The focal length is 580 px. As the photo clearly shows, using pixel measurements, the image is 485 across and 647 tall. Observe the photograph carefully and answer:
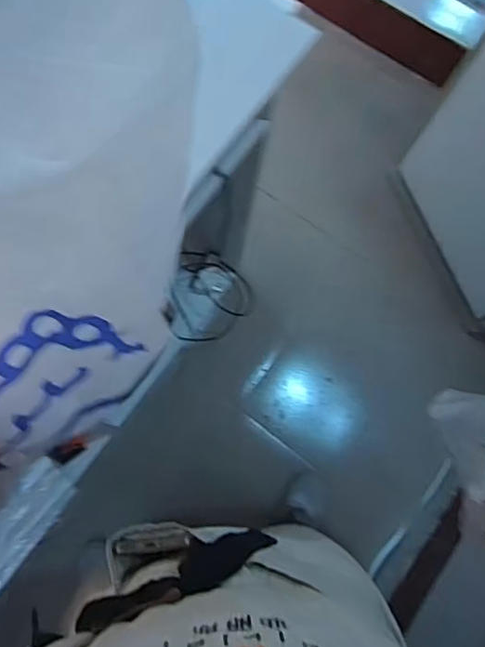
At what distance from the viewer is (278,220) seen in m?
1.529

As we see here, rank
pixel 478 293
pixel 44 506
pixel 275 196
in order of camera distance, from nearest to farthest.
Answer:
pixel 44 506 < pixel 478 293 < pixel 275 196

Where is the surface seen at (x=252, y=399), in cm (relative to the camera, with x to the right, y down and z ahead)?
(2.0, 18.7, 149.6)

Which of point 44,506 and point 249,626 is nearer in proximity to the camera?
point 249,626

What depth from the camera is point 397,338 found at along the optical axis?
1.463 meters

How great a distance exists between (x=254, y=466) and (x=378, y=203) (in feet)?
2.377

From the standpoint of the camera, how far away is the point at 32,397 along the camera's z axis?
323mm

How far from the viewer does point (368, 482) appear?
1434 mm

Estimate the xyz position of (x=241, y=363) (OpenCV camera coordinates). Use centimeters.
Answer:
(-0.8, 10.2, 157.7)

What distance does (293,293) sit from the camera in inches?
60.70

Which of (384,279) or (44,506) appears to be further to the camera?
(384,279)

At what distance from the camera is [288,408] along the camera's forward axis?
1416 millimetres

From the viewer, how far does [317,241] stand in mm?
1515

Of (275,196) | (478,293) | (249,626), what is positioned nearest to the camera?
(249,626)

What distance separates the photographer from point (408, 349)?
1.451 meters

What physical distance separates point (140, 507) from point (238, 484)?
0.853ft

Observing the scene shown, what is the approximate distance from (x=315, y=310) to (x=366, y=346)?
6.10 inches

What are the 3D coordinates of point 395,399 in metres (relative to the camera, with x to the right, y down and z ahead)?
(0.362, 0.177, 1.458)

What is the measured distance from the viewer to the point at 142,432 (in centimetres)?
150.2

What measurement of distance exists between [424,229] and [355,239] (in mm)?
162

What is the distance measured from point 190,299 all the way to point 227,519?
2.007ft

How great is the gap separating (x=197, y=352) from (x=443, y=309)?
24.38 inches

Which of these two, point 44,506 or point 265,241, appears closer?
point 44,506
